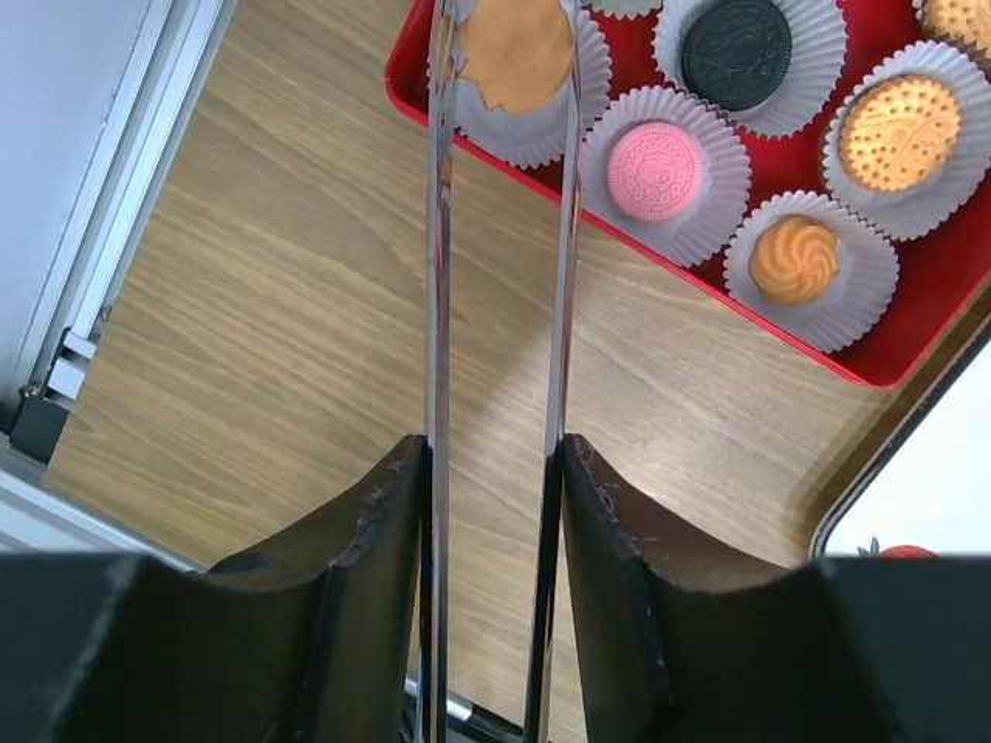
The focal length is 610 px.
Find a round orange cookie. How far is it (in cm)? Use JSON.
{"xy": [900, 135], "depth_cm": 26.6}
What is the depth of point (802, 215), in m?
0.284
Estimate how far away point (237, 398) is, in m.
0.335
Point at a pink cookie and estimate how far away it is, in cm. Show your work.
Location: (655, 161)
Opposite edges: (654, 123), (654, 220)
Size in pixels = 220 - 123 = 97 px
Real size ≈ 4.3 cm
Distance from the camera = focal length * real size / size in pixels = 610 * 4.3 / 97 = 27.0 cm
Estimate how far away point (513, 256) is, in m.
0.305
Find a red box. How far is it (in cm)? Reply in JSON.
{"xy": [945, 263], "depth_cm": 26.2}
